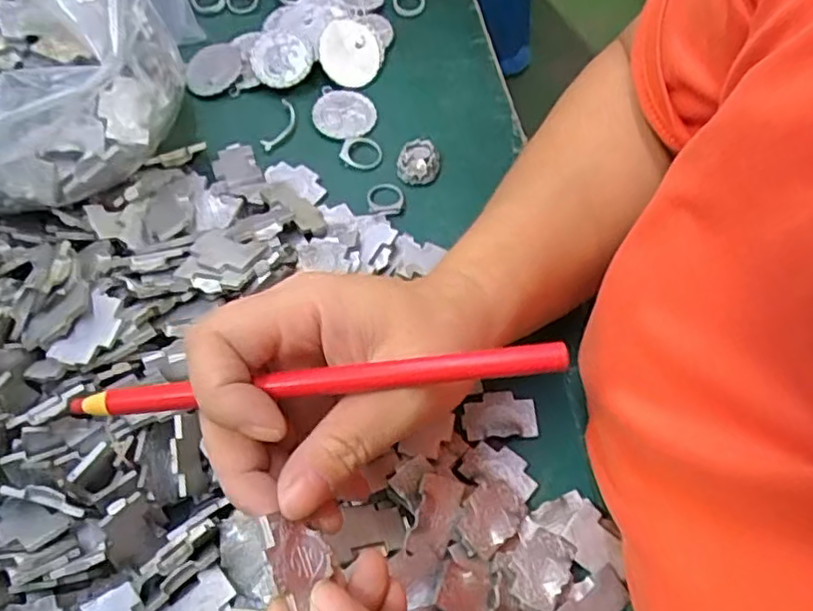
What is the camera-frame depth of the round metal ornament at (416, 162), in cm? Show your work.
Opposite edges: (418, 138), (418, 187)
Real size across the view ≈ 2.8 cm
Size in pixels = 187 - 138 = 49 px
Focal length ≈ 660 px
Distance = focal length · real size / size in pixels = 660 · 2.8 / 49 = 37.7 cm
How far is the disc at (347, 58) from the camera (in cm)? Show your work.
Opposite edges: (351, 18), (351, 89)
Real size across the view ≈ 4.3 cm
Size in pixels = 89 - 18 = 71 px
Distance = focal length · real size / size in pixels = 660 · 4.3 / 71 = 40.0 cm
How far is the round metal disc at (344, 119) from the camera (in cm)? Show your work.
Opposite edges: (311, 116), (377, 116)
Real size across the view ≈ 3.9 cm
Size in pixels = 377 - 311 = 66 px
Distance = focal length · real size / size in pixels = 660 · 3.9 / 66 = 39.0 cm
